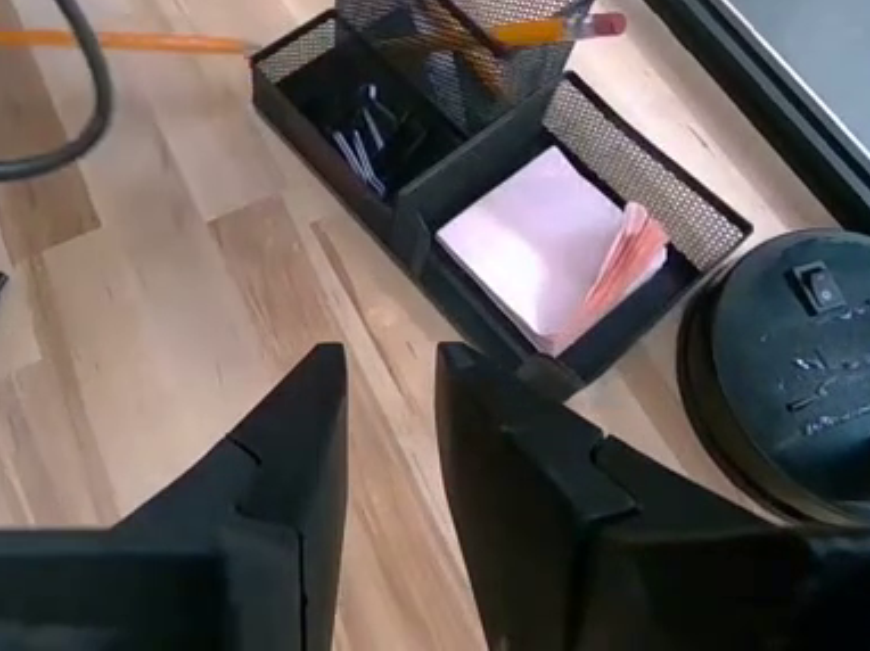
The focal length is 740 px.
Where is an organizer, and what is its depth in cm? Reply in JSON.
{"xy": [324, 60], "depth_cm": 36.5}
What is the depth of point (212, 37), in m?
0.392
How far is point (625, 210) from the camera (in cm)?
32.5
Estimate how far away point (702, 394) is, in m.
0.301
